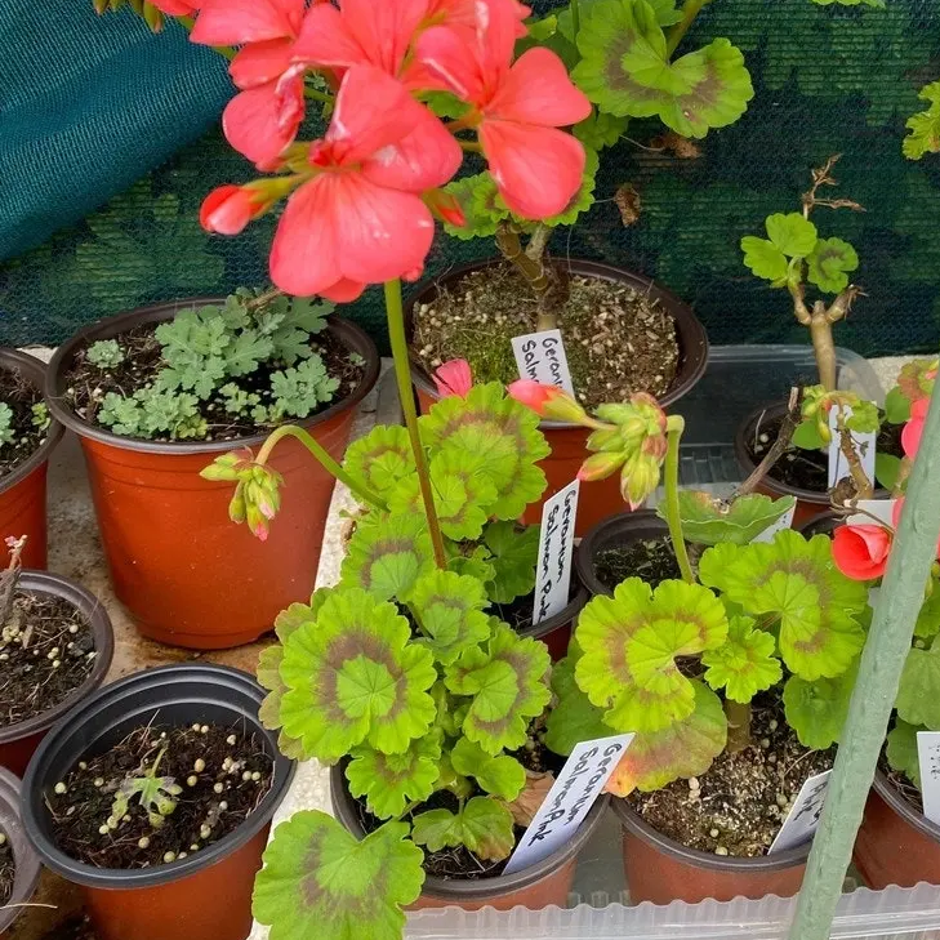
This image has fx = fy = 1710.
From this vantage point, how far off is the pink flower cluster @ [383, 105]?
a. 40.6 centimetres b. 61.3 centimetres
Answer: a
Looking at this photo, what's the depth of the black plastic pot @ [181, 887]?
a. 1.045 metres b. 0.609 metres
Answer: b
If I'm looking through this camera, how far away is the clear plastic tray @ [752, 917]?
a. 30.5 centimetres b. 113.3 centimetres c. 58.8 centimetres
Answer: c
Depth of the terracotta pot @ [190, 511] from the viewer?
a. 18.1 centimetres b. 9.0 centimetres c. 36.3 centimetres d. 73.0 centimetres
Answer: d
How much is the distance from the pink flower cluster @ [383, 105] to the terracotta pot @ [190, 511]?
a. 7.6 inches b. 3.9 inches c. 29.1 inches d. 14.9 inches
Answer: d
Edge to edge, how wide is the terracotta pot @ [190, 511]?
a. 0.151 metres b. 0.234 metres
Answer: a
